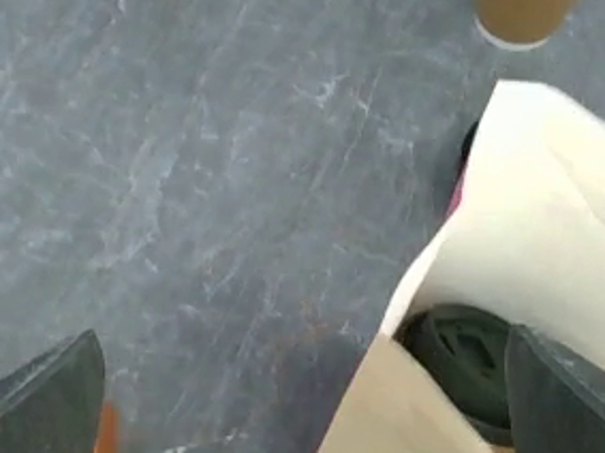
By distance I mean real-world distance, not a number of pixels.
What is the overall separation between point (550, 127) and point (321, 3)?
38.5cm

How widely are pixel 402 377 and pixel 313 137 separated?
36.1 centimetres

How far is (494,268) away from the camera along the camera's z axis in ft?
1.269

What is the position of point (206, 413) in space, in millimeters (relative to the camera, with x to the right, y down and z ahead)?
(-60, 117, 522)

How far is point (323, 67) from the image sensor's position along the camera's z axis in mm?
628

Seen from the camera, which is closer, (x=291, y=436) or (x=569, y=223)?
(x=569, y=223)

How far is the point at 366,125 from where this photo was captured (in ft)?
1.989

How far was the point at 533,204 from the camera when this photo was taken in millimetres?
332

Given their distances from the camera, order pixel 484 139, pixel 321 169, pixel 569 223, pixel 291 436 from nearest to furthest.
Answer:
pixel 484 139 → pixel 569 223 → pixel 291 436 → pixel 321 169

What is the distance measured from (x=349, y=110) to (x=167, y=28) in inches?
6.13

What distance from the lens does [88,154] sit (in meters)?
0.600

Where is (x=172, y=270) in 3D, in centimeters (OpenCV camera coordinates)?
(-8.7, 2.9, 56.2)

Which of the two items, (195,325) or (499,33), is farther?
(499,33)

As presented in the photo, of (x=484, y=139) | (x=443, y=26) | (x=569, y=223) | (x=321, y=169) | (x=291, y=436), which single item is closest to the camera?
(x=484, y=139)

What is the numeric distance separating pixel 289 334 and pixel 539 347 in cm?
41.6

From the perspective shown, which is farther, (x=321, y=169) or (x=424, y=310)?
(x=321, y=169)

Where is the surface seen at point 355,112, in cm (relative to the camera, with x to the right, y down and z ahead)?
(3.9, -8.3, 61.1)

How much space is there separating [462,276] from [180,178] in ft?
0.841

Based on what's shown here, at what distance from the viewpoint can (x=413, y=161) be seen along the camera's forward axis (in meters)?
0.594

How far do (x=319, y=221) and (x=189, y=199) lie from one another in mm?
92

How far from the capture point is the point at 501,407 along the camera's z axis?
387 mm

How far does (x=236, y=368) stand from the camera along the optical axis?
53.3 centimetres

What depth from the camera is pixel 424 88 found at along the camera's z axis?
619mm
